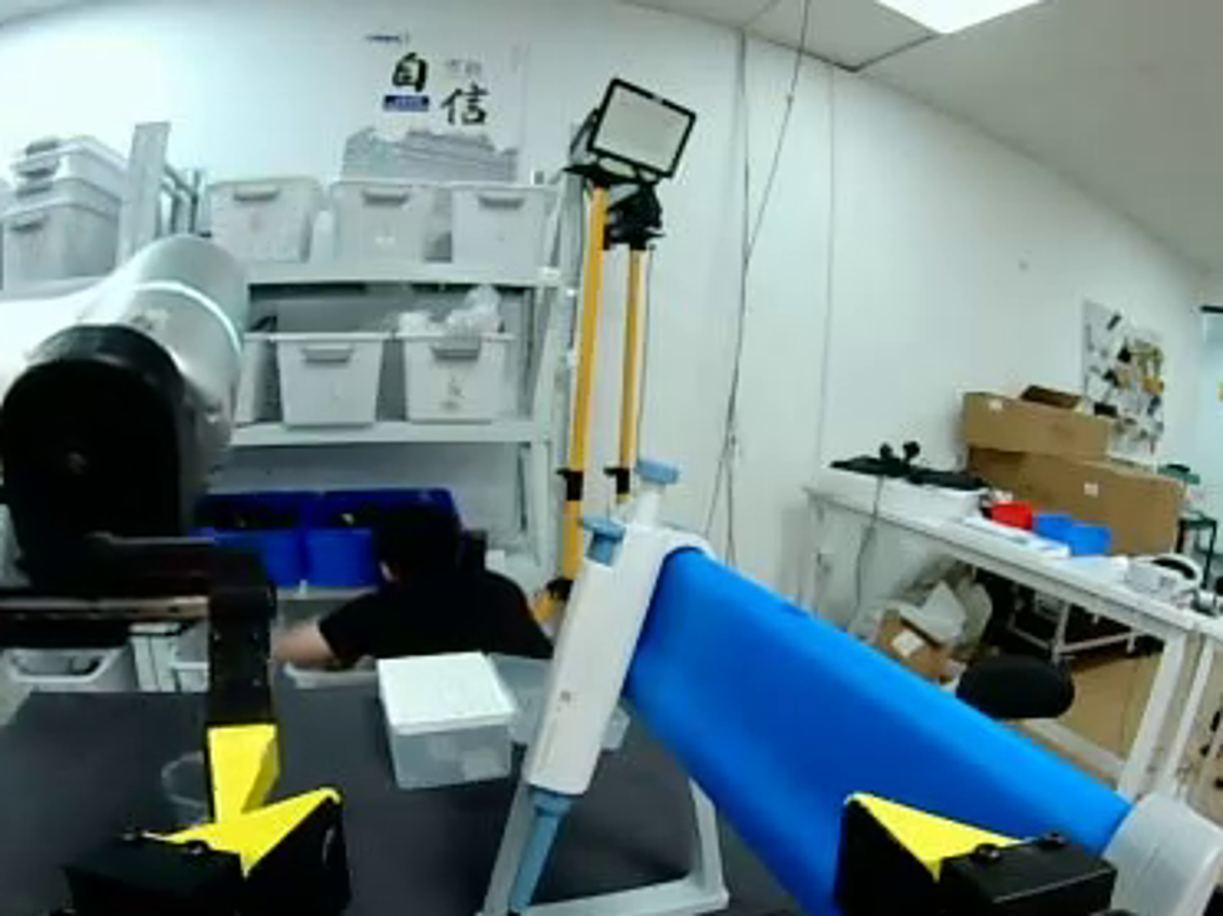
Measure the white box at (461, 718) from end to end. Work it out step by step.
True span: about 10.2 cm
Opposite edges: (386, 726), (511, 713)
Span in pixels = sqrt((511 - 386)^2 + (726 - 713)^2) = 126 px
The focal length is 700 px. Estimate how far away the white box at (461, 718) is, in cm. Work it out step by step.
Distance from the camera = focal length * true span / span in pixels = 700 * 10.2 / 126 = 56.7 cm
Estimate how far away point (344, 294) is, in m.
1.946
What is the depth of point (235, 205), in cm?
141.8
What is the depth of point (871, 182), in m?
2.571
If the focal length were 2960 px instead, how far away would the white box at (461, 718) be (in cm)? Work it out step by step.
Distance from the camera = focal length * true span / span in pixels = 2960 * 10.2 / 126 = 239.6 cm
